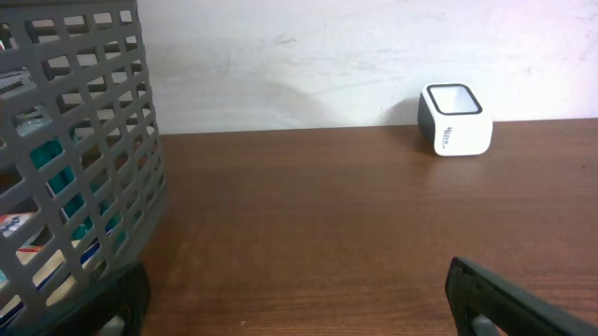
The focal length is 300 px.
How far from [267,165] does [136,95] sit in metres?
0.24

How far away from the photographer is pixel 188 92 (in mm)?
613

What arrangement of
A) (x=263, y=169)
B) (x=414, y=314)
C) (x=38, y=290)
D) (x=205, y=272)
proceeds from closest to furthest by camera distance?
(x=38, y=290)
(x=414, y=314)
(x=205, y=272)
(x=263, y=169)

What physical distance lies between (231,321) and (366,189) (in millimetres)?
254

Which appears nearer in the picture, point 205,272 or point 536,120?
point 205,272

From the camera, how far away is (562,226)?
34.9 centimetres

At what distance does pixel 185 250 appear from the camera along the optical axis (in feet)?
1.15

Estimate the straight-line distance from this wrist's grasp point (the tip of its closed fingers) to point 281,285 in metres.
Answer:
0.22

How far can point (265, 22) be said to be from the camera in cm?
54.2

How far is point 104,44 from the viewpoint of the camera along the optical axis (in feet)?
0.84

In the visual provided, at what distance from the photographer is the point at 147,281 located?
0.09 meters

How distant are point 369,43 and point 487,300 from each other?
55.1 cm

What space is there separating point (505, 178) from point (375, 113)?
0.874ft

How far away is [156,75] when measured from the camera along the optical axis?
59.7 cm

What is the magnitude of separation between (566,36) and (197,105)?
2.295ft

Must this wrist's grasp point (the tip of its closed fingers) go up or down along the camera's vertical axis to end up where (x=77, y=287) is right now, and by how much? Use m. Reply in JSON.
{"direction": "down", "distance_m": 0.054}

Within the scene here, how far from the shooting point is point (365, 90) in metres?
0.60

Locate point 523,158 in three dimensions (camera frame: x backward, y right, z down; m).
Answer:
(-0.483, 0.360, -0.017)

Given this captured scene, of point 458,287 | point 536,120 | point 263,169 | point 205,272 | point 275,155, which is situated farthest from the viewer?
point 536,120

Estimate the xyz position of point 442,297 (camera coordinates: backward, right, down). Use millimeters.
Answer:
(-280, 133, 120)

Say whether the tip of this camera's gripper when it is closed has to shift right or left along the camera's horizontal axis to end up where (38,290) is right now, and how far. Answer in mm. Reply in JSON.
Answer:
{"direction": "left", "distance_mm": 163}

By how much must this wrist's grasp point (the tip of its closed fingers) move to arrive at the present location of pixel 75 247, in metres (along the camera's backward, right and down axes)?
(-0.129, -0.167, 0.025)

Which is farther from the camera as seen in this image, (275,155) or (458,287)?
(275,155)

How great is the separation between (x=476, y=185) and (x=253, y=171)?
0.33 m

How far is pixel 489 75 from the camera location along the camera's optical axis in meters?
0.57

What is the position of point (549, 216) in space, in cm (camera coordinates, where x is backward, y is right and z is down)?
(-36.4, 30.4, 5.8)

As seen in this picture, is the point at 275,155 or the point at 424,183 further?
the point at 275,155
